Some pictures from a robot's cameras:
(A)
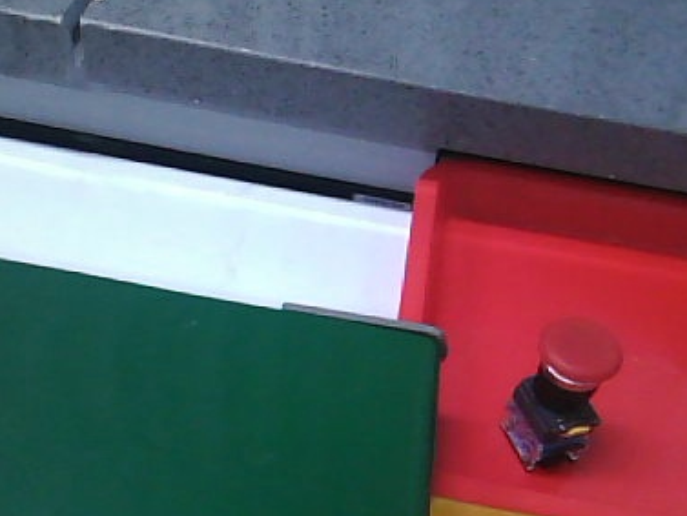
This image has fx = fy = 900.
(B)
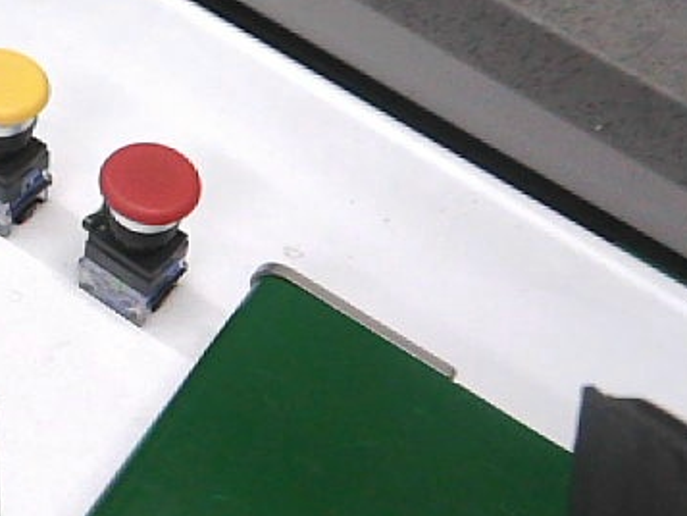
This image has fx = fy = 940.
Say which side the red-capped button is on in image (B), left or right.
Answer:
Left
